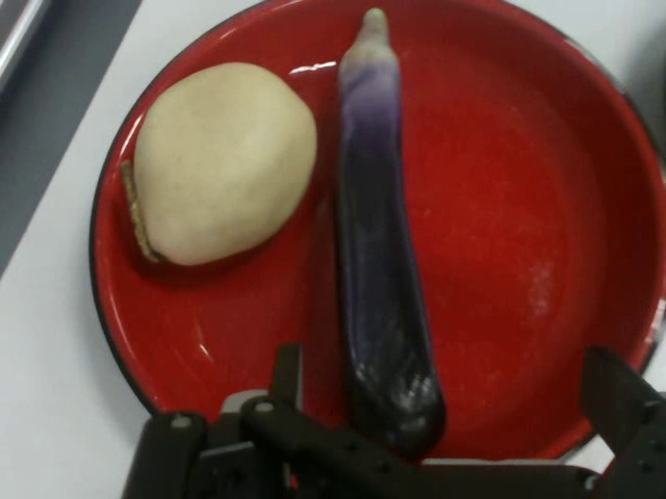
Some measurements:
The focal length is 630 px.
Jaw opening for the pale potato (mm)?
About 84 mm

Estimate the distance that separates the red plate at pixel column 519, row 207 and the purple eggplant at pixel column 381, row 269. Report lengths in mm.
About 88 mm

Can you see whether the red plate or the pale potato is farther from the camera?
The red plate

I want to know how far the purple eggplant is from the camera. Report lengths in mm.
About 244 mm

